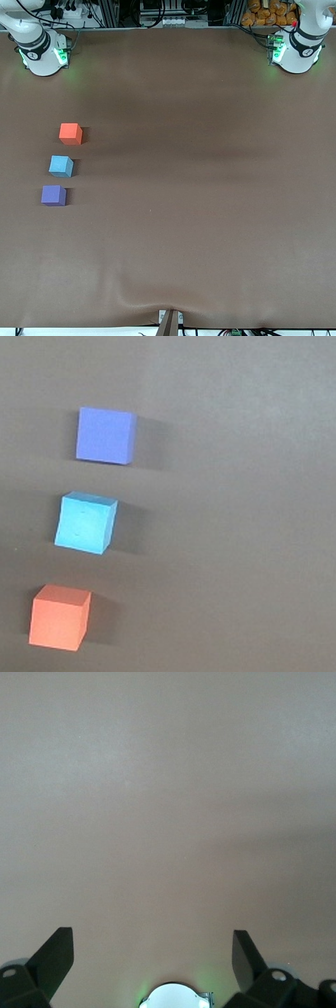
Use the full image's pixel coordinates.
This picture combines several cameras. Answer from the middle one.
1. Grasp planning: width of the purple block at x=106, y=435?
2.7 in or so.
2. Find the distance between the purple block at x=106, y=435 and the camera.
22.6 in from the camera.
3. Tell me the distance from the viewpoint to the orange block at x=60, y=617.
The camera is 24.1 in from the orange block at x=60, y=617.
